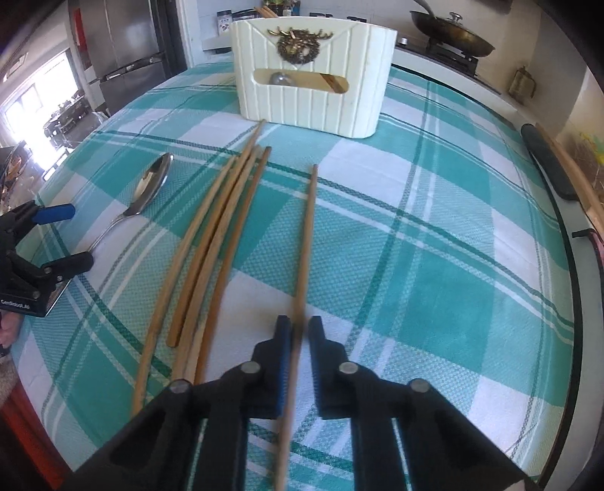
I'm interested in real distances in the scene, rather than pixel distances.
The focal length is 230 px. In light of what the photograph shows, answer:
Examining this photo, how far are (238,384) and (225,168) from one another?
0.17 meters

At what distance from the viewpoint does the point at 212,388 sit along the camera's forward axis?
0.07m

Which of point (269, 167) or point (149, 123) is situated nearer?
point (269, 167)

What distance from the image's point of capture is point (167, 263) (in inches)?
5.67

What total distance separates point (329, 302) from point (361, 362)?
0.04 meters

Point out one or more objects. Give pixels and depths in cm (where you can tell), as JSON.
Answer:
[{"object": "lidded wok", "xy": [453, 38]}, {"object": "holder", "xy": [313, 71], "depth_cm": 15.9}, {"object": "spoon", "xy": [150, 185], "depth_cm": 16.4}, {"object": "steel fridge", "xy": [125, 49]}, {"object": "lone chopstick", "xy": [308, 226], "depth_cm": 15.8}]

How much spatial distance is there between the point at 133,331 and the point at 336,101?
0.829 feet

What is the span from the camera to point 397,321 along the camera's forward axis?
129 millimetres

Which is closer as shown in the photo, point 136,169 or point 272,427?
point 272,427

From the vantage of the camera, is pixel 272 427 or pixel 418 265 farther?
pixel 418 265

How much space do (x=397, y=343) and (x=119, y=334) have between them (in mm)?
180

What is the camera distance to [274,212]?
16.5cm

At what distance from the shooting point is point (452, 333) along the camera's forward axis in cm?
12.3

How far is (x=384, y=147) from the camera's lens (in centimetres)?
21.0

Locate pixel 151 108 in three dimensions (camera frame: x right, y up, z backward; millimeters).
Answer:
(-264, 274, -286)

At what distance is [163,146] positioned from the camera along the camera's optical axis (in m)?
0.22

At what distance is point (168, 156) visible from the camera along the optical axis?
0.560 feet

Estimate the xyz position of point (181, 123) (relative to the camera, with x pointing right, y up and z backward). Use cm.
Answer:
(-15.5, 18.4, -24.1)
